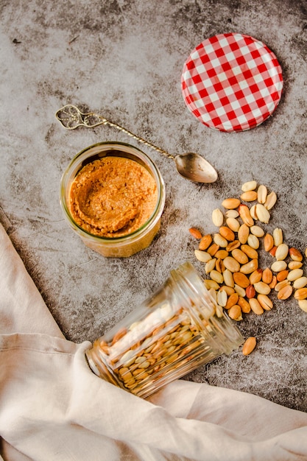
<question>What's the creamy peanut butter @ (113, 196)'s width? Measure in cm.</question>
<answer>6.5</answer>
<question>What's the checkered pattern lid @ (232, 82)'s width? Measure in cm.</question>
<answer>7.9</answer>
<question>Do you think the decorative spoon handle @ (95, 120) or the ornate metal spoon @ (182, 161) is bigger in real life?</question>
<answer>ornate metal spoon</answer>
